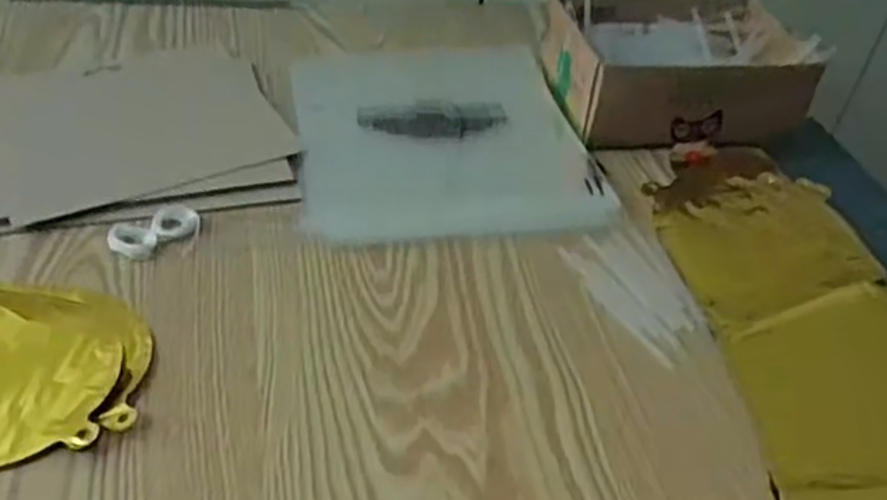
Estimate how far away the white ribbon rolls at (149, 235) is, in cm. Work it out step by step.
Edge pixels: (109, 249), (199, 215)
Physical size ≈ 5.9 cm
Size in the image = √((199 - 109)² + (249 - 215)²) = 96 px
Focal length ≈ 820 px
Distance from the camera = focal length · physical size / size in the image = 820 · 5.9 / 96 = 50.4 cm
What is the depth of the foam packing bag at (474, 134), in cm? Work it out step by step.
Edge pixels: (302, 220), (619, 199)
Physical size ≈ 23.9 cm
Size in the image = √((619 - 302)² + (220 - 199)²) = 318 px
Distance from the camera = focal length · physical size / size in the image = 820 · 23.9 / 318 = 61.6 cm
